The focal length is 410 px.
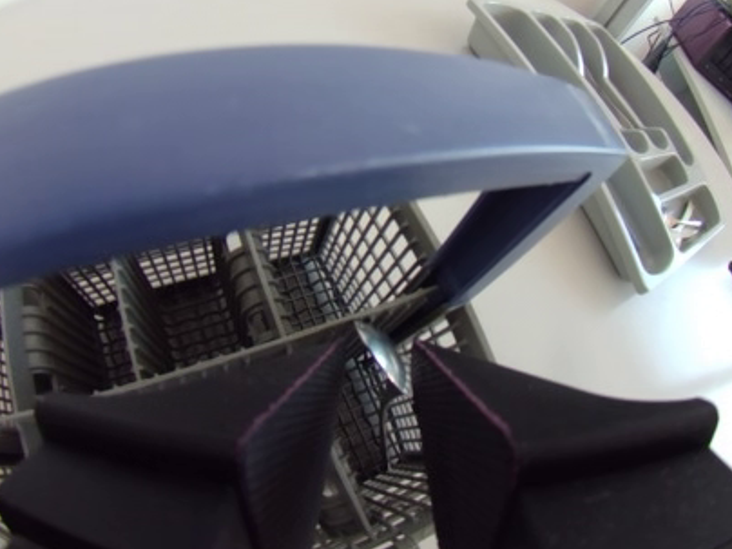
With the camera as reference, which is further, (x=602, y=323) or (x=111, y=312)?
(x=602, y=323)

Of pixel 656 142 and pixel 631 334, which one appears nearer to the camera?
pixel 631 334

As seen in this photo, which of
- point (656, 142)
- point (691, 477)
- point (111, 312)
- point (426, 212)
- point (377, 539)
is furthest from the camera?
point (656, 142)

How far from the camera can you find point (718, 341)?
1.146 feet

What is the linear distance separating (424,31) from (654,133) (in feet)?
1.050

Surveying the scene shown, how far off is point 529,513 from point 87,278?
20.4 cm

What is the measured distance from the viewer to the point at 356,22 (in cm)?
38.4

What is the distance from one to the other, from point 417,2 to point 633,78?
0.335 metres

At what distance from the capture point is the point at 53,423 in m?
0.038

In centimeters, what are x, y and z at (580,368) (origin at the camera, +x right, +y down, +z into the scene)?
(16.7, 7.7, 28.5)

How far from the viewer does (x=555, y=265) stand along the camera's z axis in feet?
1.043

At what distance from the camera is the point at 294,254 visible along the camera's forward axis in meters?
0.247

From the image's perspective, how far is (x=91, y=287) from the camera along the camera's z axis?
0.176 meters

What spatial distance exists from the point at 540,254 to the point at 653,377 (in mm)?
165

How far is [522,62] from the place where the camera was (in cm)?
34.1

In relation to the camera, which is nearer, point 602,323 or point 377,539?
point 377,539

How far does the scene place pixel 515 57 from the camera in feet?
1.139

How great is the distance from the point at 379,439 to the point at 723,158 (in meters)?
0.915

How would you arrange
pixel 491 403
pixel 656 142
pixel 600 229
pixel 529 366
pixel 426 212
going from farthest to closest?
pixel 656 142 → pixel 600 229 → pixel 426 212 → pixel 529 366 → pixel 491 403

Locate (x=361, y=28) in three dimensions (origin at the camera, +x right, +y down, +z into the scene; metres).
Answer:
(-0.006, -0.261, 0.381)

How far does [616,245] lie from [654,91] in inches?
12.66

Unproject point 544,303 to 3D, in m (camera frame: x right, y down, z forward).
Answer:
(0.139, 0.024, 0.299)

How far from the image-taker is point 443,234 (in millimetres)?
300
